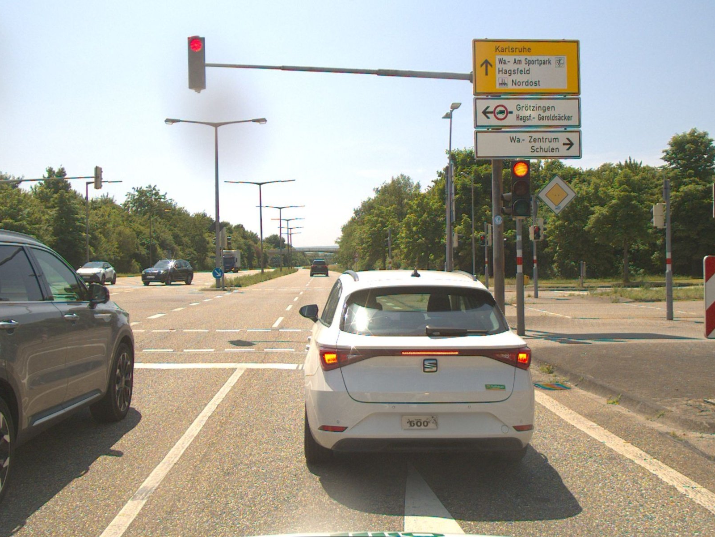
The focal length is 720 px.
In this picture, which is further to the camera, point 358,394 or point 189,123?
point 189,123

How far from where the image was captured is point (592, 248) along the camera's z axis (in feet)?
185

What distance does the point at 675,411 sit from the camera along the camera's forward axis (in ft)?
22.7

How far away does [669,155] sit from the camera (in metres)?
57.2

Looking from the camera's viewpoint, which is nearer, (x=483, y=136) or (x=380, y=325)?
(x=380, y=325)

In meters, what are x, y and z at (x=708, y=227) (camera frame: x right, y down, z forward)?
(26.76, -3.01, 55.42)

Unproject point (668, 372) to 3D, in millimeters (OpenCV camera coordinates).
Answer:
(3893, 1236, 9089)

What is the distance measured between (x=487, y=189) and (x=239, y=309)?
41.0m

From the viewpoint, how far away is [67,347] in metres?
5.49

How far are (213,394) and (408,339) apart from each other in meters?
4.22

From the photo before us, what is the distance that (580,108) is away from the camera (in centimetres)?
1717

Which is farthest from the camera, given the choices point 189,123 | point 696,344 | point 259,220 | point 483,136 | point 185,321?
point 259,220

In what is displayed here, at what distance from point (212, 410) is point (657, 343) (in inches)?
332

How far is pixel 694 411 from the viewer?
684 centimetres

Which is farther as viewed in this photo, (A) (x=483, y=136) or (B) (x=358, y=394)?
(A) (x=483, y=136)

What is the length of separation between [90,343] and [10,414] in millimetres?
1295

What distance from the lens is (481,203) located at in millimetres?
60472

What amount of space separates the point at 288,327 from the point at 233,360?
5.57 metres

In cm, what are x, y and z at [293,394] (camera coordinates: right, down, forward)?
(-77, 144, 868)

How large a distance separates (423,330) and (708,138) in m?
58.7

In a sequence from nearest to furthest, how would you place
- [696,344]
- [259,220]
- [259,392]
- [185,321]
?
[259,392], [696,344], [185,321], [259,220]

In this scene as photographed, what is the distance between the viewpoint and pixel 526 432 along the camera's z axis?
4.83 metres

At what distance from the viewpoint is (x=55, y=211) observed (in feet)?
242
